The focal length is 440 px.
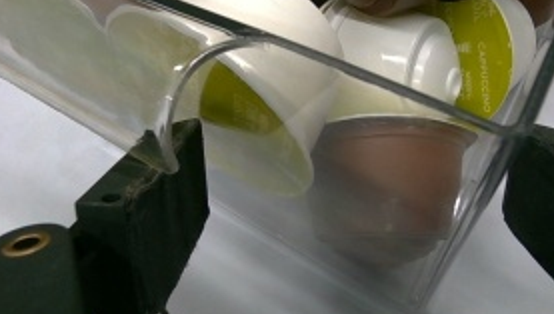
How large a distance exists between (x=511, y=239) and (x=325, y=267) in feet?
0.203

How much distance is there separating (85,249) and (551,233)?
8.0cm

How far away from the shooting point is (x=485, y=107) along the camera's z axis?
0.132 meters

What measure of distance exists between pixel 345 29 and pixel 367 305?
83mm

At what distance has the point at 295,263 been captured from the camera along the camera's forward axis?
146mm

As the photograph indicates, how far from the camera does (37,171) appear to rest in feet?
0.596

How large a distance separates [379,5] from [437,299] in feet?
0.292

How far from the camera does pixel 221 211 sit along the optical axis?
159 millimetres

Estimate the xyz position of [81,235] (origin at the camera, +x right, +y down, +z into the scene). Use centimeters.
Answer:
(-2.9, 1.2, 6.9)

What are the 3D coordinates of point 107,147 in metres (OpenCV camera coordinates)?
(-0.068, -0.004, 0.184)

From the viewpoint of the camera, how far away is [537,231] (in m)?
0.081

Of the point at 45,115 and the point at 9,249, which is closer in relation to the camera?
the point at 9,249

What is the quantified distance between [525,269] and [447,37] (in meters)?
0.077

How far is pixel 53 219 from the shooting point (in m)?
0.168

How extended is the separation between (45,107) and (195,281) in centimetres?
11.3

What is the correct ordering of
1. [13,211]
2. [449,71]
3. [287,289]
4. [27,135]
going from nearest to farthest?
[449,71] → [287,289] → [13,211] → [27,135]

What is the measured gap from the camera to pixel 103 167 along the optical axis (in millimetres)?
179

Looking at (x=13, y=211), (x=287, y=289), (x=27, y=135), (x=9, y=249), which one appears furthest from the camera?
(x=27, y=135)

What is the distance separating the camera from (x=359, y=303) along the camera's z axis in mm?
135

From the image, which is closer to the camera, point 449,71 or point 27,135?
point 449,71

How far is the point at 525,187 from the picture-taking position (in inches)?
3.29

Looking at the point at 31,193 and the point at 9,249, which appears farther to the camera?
the point at 31,193

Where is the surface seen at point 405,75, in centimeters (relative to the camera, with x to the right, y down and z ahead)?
(3.5, -2.2, 11.5)
